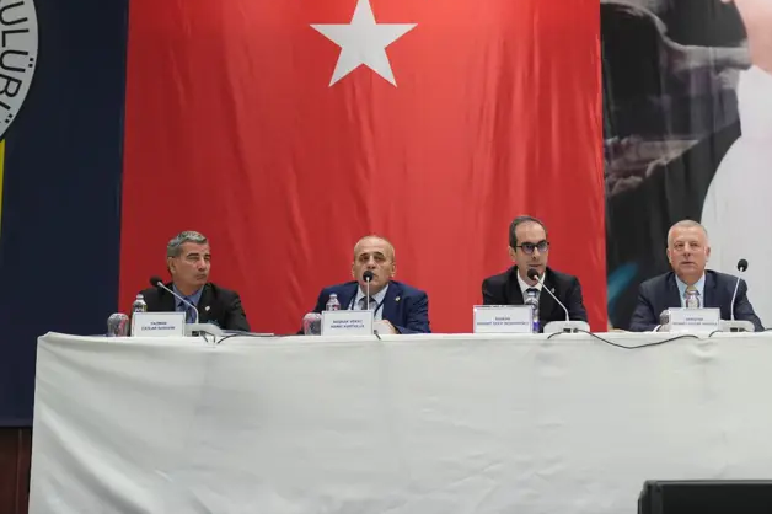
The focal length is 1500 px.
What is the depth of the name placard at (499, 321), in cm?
605.0
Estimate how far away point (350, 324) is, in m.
6.070
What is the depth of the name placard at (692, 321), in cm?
610.0
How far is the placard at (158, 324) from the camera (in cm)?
610.0
